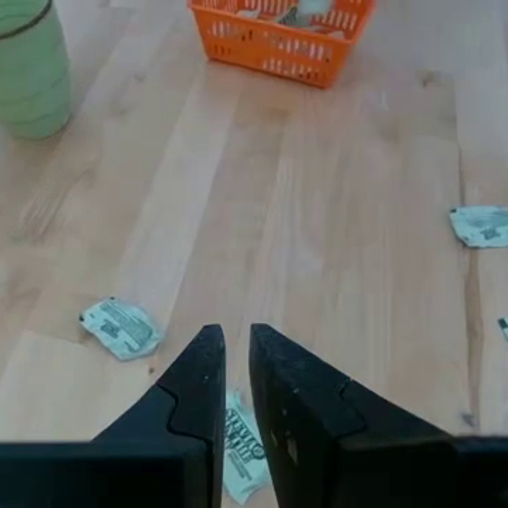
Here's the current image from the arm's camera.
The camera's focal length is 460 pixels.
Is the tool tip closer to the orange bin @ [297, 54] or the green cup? the green cup
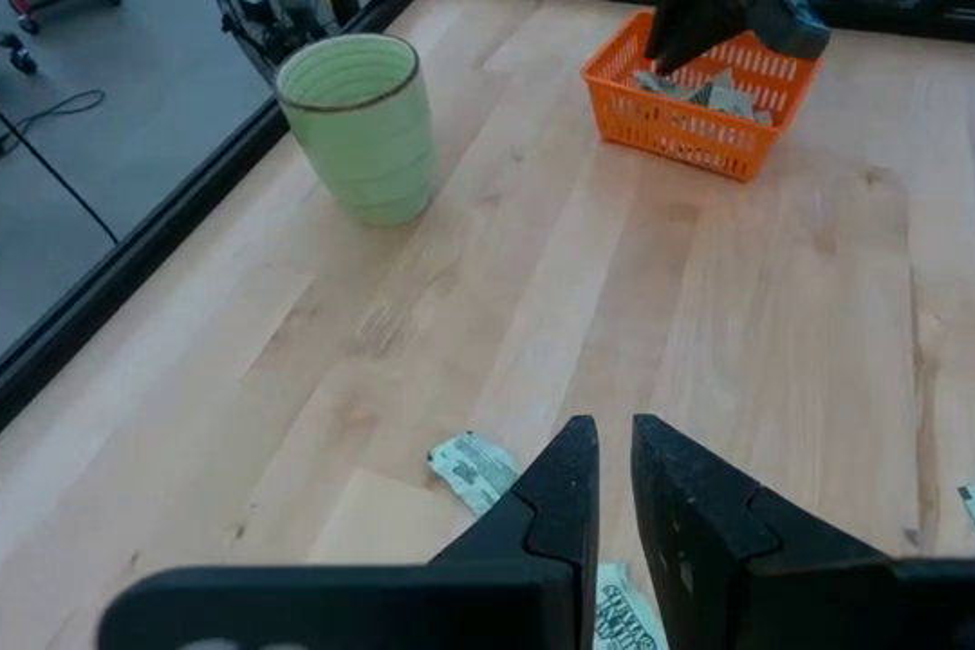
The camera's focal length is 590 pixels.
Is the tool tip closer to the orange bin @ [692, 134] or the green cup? the green cup
